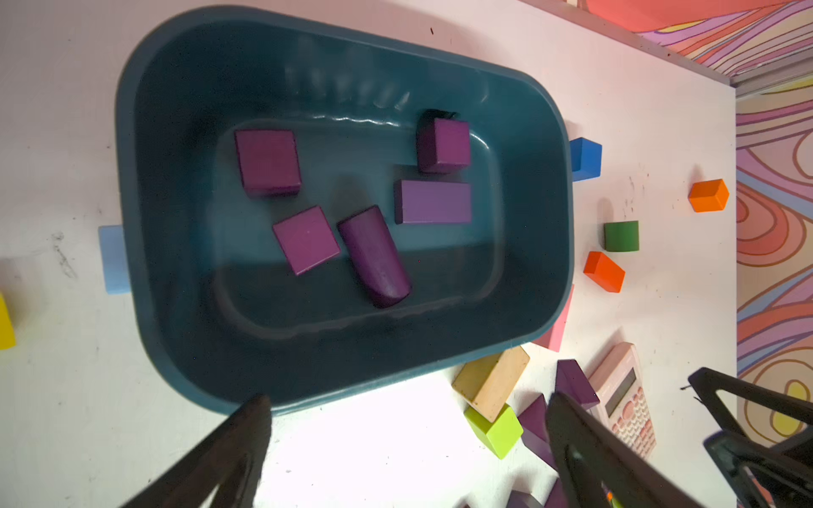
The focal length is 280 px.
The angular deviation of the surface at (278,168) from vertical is 89°.
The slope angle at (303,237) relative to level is 1°.
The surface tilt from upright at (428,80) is 5°.
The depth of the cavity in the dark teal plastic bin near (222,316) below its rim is 6.3 centimeters.
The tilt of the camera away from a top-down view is 24°.
